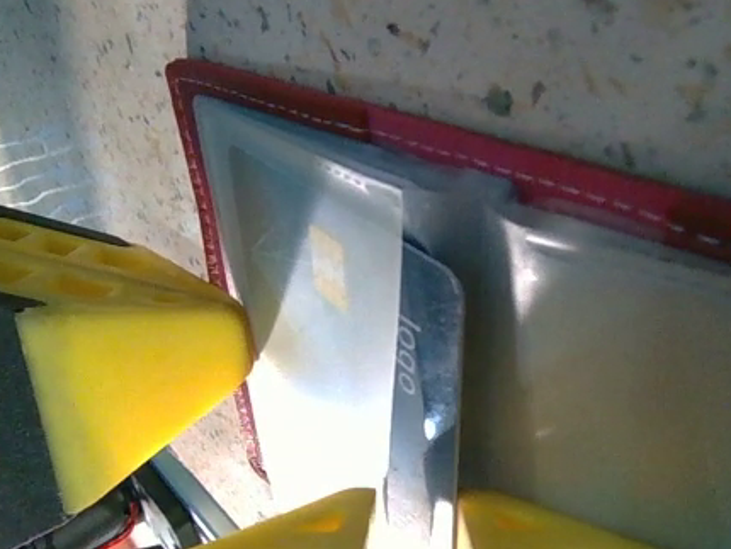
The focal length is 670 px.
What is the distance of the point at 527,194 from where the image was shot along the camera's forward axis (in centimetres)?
6.9

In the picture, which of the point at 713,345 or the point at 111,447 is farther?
the point at 111,447

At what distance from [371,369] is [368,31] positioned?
0.160 ft

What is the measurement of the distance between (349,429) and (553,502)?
0.148 feet

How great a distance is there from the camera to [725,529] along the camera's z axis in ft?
0.21

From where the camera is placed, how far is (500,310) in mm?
74

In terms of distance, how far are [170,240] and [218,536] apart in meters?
0.19

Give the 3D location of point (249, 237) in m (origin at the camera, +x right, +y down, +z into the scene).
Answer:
(-0.021, -0.007, 0.124)

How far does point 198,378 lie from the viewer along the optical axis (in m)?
0.12

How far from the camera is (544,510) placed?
7.9 cm

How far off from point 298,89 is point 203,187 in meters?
0.05

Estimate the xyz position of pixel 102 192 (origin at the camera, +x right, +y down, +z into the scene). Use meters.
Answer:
(-0.083, -0.026, 0.215)

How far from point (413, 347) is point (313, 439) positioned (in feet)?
0.19

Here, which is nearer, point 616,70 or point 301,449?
point 616,70

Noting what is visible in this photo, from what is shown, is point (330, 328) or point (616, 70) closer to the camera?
point (616, 70)

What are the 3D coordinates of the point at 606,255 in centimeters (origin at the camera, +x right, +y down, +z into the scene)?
(2.3, -0.2, 6.1)

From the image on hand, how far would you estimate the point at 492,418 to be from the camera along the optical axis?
0.270 feet

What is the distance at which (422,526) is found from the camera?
98 mm

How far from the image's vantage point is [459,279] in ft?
0.25

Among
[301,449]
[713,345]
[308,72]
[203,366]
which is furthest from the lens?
[301,449]

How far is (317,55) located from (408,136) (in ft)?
0.07

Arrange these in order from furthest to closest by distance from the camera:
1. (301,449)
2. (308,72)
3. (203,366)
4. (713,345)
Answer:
(301,449)
(203,366)
(308,72)
(713,345)

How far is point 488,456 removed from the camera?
8.6cm
